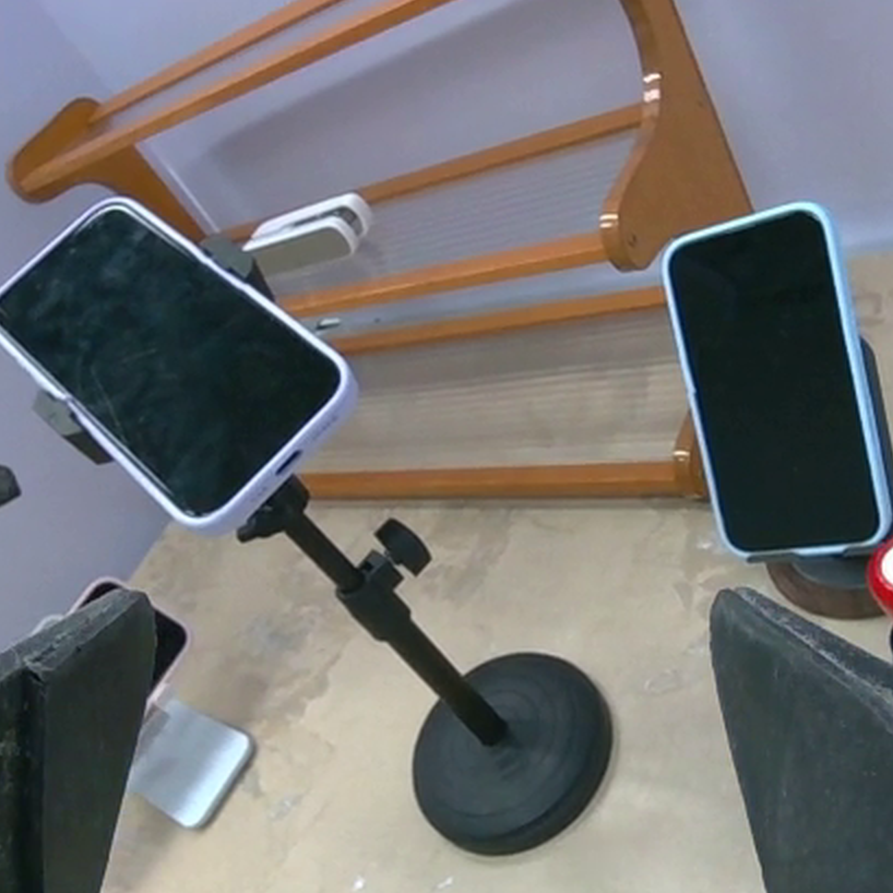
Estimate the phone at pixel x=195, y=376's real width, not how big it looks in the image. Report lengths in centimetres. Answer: About 7.5 centimetres.
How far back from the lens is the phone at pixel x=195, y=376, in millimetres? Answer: Depth: 324 millimetres.
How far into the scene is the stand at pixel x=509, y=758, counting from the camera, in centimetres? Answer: Roughly 48.0 centimetres.
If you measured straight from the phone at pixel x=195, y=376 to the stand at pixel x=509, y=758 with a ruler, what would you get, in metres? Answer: They're about 0.260 metres apart.
